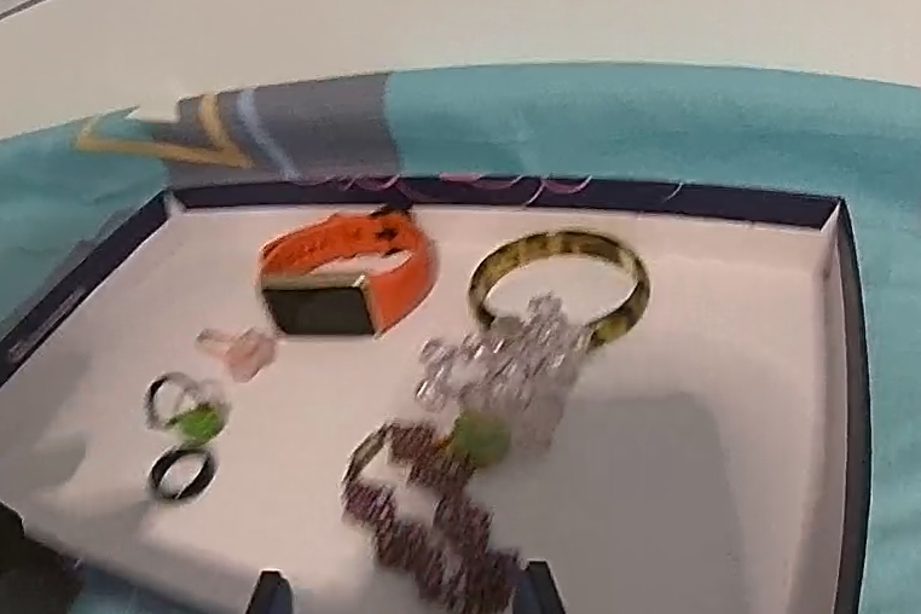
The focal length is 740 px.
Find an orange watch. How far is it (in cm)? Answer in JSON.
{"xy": [310, 300], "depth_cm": 25.4}
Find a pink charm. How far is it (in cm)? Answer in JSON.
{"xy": [243, 354], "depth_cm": 25.7}
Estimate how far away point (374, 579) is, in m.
0.187
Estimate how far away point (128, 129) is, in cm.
42.5
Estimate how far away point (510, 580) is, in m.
0.173
